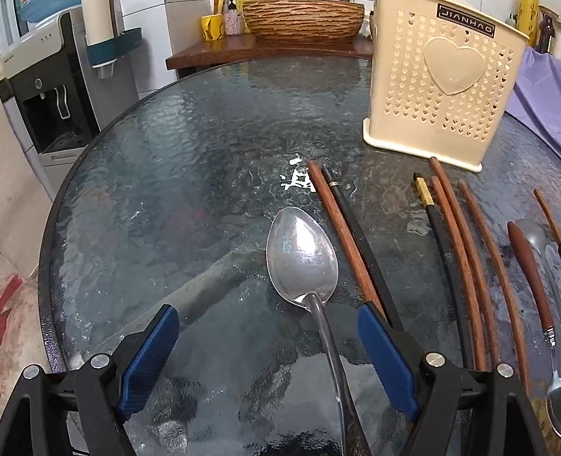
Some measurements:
Which object has the greater depth, the spot at (443, 344) or the spot at (172, 48)? Answer: The spot at (172, 48)
How far away from the viewer does the spot at (243, 125) sit, in inches? Answer: 10.8in
Looking at this photo, what's the depth of the spot at (353, 425), in inches? Answer: 3.7in
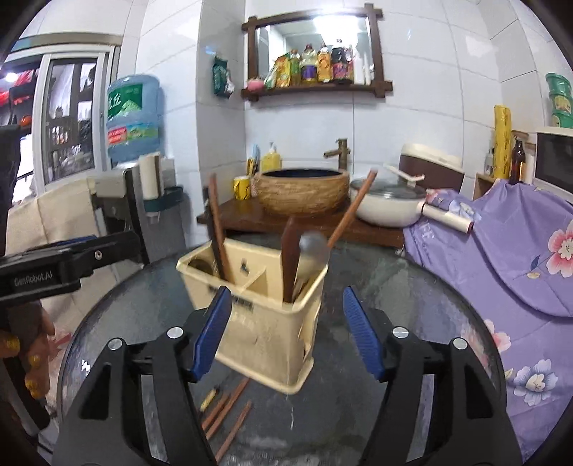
Which object has the greater depth, the spot at (232, 249) or the spot at (230, 199)? Answer: The spot at (230, 199)
How far away from the viewer does the spot at (310, 148) sit, in inches? Answer: 41.9in
Looking at this photo, what's the depth of the spot at (345, 251), in inches? Answer: 21.8in
